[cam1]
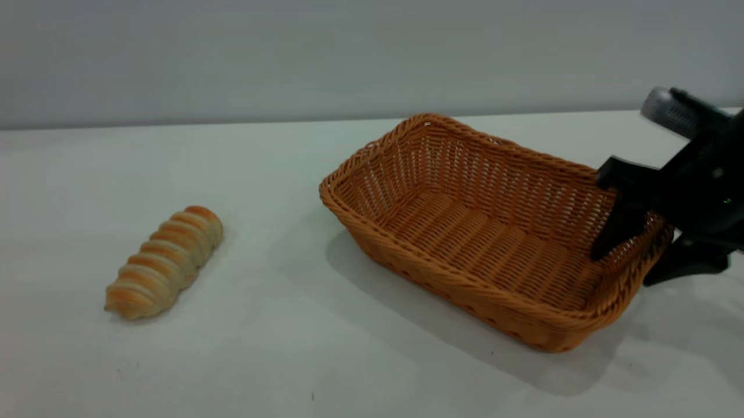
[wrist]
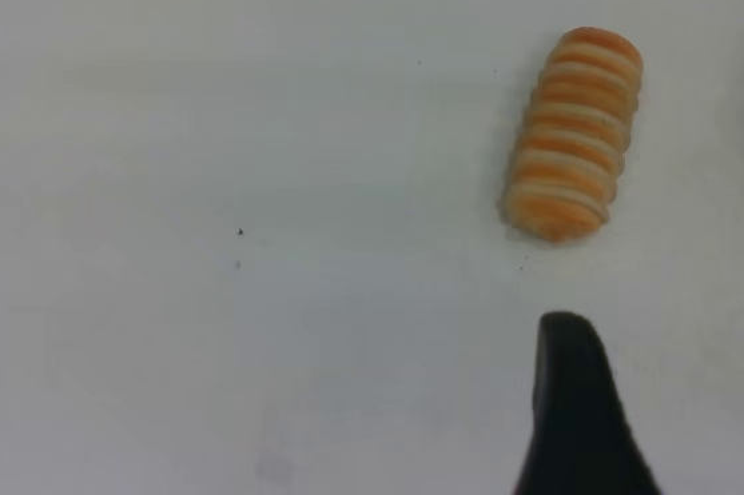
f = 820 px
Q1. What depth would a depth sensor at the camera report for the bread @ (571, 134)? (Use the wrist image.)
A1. 19 inches.

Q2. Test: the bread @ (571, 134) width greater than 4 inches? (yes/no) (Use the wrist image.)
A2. No.

